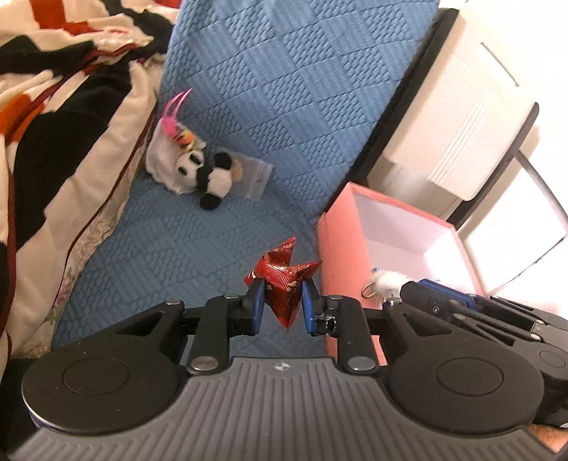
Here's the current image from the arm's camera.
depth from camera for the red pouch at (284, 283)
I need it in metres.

0.150 m

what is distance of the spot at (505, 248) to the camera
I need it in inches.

20.0 in

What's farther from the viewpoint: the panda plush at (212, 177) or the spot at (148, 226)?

The panda plush at (212, 177)

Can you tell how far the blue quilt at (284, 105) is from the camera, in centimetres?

39.2 cm

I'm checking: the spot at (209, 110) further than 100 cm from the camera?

No

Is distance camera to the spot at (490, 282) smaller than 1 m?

Yes

